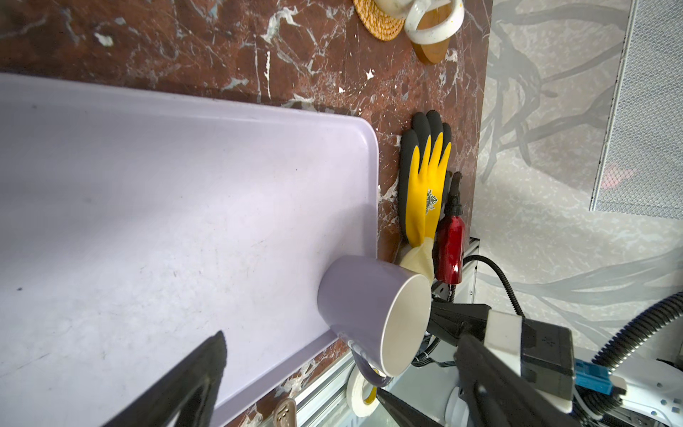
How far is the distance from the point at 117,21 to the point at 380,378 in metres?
0.325

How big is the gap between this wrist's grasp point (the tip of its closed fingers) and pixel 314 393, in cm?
23.1

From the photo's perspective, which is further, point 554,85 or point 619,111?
point 554,85

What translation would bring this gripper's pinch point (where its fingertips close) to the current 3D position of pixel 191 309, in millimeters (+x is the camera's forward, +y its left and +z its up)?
(73, 104, -13)

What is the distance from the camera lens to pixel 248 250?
191 millimetres

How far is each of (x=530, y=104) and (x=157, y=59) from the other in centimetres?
68.4

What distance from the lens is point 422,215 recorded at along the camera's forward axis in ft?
1.092

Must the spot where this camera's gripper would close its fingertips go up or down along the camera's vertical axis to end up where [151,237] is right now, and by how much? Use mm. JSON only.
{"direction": "up", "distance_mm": 37}

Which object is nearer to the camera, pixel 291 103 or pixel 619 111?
pixel 291 103

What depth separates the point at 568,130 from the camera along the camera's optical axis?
0.505 metres

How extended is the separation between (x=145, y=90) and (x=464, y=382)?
206 mm

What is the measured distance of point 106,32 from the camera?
0.405 feet

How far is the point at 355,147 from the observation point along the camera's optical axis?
261 mm

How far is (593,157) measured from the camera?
486 mm

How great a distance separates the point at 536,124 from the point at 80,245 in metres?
0.737

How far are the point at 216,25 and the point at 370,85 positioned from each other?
162mm

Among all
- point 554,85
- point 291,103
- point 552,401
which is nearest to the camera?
point 552,401

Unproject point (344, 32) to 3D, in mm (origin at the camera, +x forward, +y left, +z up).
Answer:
(232, -4, 163)

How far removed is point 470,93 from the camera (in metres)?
0.478

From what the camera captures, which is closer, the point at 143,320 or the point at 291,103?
the point at 143,320

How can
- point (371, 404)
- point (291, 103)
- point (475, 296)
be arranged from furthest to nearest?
point (475, 296) → point (371, 404) → point (291, 103)

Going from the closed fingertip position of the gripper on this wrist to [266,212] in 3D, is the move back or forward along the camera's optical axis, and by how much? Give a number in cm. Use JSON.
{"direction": "forward", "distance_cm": 10.4}

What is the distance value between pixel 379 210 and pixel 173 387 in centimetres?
27.2

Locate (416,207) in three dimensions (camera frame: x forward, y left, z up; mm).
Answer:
(331, -105, 6)

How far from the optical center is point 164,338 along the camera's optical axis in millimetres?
158

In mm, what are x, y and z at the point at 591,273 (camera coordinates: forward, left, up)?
(518, -543, -124)

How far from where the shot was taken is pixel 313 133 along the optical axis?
0.719ft
